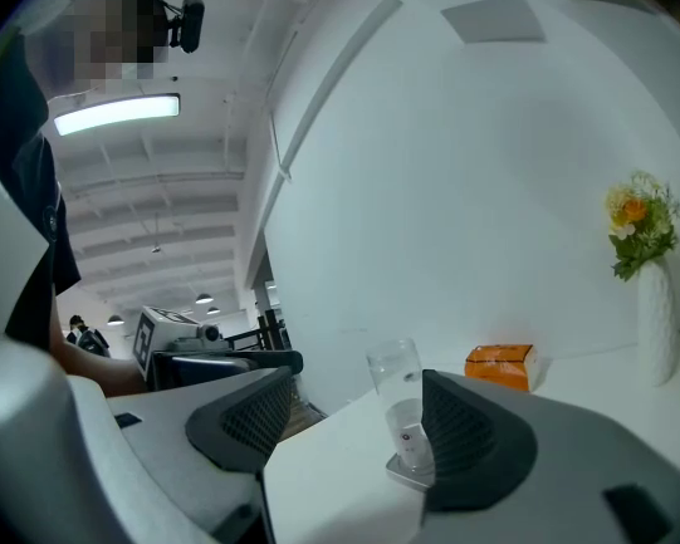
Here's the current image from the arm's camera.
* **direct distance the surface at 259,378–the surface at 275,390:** 0.9 cm
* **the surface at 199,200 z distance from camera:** 307.3 cm
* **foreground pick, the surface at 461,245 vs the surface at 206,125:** The surface at 461,245
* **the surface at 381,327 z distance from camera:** 76.2 cm
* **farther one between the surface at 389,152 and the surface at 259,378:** The surface at 389,152
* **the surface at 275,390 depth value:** 7.6 cm
